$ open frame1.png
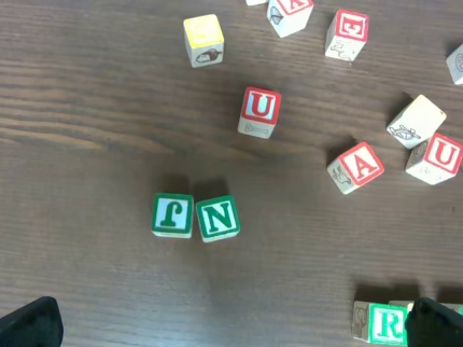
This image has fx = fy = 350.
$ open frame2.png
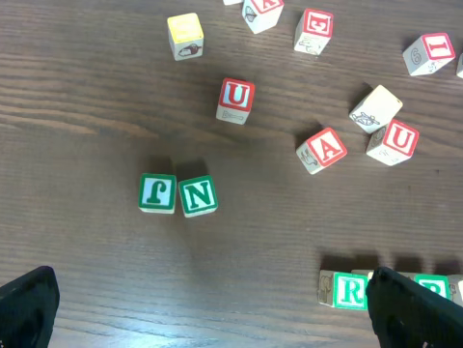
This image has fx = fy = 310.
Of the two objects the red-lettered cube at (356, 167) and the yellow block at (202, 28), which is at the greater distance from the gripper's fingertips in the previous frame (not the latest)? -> the yellow block
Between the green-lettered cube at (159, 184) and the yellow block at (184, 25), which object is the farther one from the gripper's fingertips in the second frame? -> the yellow block
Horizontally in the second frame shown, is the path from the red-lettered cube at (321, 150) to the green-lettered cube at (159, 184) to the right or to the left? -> left
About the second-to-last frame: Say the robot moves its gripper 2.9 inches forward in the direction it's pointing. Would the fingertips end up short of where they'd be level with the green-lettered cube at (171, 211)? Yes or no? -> yes
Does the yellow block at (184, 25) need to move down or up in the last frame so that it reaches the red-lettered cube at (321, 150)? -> down
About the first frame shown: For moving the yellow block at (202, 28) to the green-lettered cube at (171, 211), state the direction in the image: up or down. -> down
